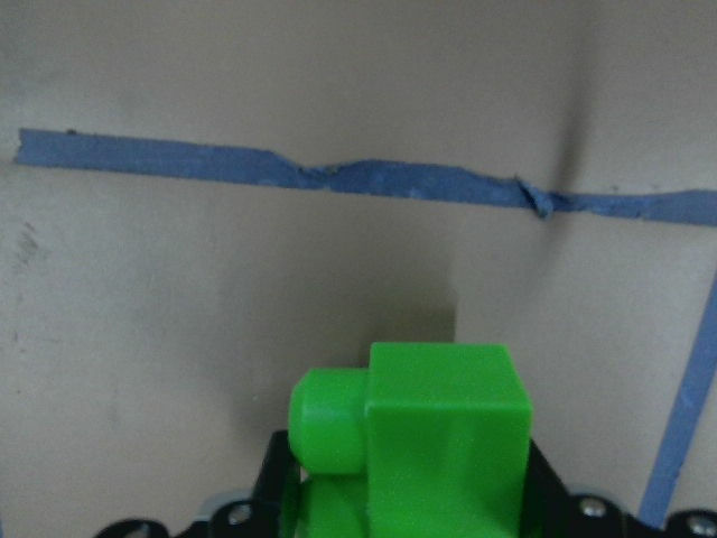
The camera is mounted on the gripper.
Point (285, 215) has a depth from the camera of 0.15 metres.
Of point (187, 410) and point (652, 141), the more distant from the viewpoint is point (187, 410).
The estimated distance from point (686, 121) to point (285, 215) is 0.12 metres.
